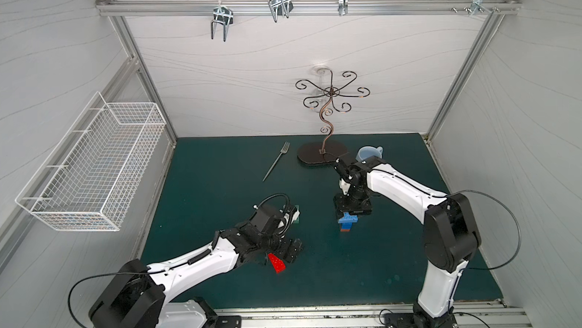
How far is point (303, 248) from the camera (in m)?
0.756
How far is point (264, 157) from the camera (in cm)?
115.2
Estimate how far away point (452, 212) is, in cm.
55.1
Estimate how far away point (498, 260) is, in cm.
88.7
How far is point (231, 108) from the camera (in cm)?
114.3
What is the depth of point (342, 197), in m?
0.832
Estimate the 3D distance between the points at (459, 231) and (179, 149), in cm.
109.8
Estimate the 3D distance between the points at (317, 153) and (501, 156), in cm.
63.6
